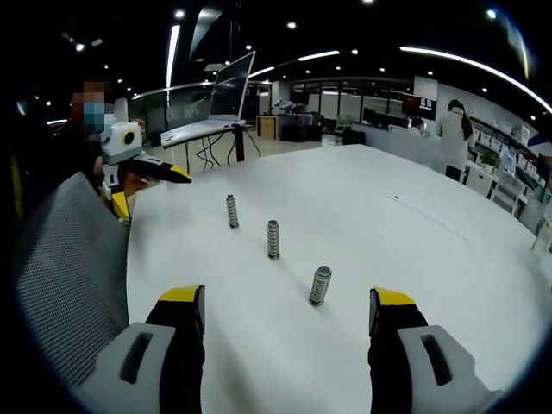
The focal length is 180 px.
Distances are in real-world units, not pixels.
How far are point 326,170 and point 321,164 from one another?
64 mm

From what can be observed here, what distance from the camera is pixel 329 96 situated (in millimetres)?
5193

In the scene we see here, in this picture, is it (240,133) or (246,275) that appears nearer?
(246,275)

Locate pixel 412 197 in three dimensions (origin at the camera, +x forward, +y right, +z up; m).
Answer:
(0.419, 0.363, 0.034)

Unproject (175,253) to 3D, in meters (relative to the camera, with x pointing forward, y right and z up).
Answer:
(0.246, -0.169, -0.068)

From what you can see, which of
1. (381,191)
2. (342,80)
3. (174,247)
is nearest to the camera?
(174,247)

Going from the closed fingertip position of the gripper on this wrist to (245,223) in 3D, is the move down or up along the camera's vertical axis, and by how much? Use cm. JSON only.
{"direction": "up", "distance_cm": 3.7}

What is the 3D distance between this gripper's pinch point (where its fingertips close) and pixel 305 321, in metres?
0.07

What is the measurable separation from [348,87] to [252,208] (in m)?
6.28

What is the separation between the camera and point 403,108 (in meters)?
2.35

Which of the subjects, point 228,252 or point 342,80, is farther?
point 342,80

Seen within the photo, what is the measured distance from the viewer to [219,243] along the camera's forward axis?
0.892ft

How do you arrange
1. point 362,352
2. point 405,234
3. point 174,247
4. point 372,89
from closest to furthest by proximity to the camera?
point 362,352, point 174,247, point 405,234, point 372,89

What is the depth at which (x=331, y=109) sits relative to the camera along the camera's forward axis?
5.36 m

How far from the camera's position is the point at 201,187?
0.46 meters

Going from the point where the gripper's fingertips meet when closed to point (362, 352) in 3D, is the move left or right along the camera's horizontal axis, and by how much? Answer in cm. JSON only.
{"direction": "right", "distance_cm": 7.5}

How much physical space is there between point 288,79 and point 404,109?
4695 mm

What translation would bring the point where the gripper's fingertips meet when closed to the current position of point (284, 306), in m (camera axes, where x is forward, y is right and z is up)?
(0.057, -0.003, -0.046)

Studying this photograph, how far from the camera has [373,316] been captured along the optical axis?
0.07m

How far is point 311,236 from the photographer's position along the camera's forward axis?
288 mm

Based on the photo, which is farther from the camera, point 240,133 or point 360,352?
point 240,133

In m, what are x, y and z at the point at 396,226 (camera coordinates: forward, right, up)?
(0.309, 0.222, -0.032)

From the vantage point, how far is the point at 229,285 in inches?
8.10

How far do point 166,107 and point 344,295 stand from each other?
6.64 metres

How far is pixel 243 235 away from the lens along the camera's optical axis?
0.29 m

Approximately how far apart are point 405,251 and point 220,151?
4148 mm

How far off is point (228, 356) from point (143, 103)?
684.4cm
